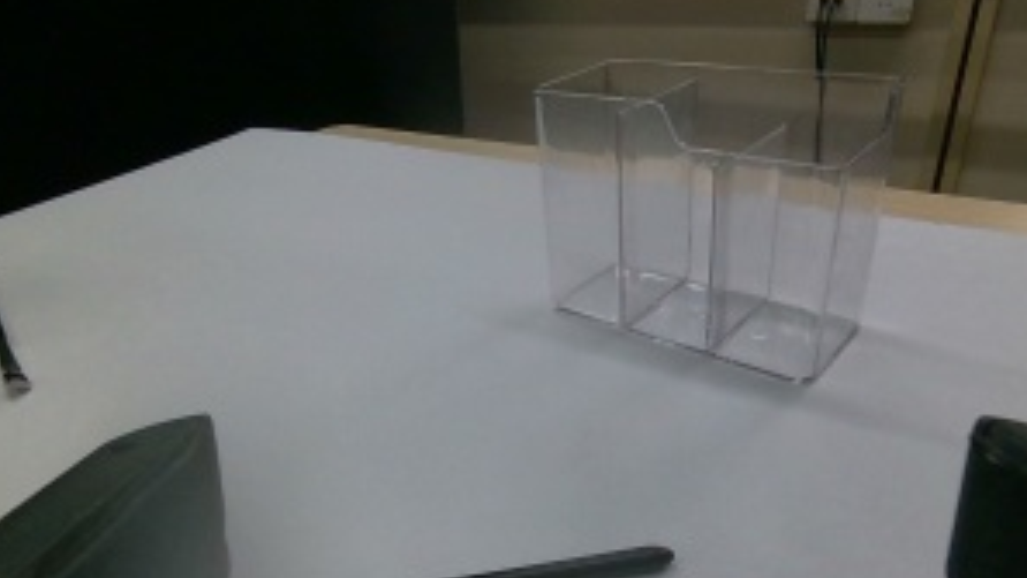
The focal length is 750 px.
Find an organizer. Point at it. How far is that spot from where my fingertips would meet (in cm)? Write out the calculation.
Where the fingertips would meet: pixel (576, 433), depth ≈ 11.2 cm
Organizer: pixel (714, 160), depth ≈ 26.4 cm
Ahead = object depth - fingertip depth = 26.4 - 11.2 = 15.2 cm
Right of the fingertips ≈ 6.0 cm
Down from the fingertips ≈ -8.7 cm
Total distance = sqrt(ahead^2 + right^2 + down^2) = sqrt(15.2^2 + 6.0^2 + (-8.7)^2) = 18.5 cm
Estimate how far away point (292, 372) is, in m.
0.331
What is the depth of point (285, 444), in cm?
28.6
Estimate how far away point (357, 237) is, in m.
0.455
